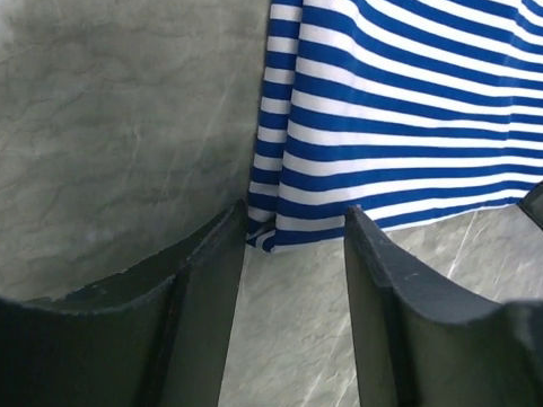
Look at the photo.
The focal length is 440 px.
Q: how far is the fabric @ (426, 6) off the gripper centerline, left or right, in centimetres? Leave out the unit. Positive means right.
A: 5.0
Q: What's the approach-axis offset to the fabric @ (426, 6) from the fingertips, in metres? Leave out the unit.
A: 0.075
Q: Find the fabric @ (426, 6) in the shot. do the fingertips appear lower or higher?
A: lower
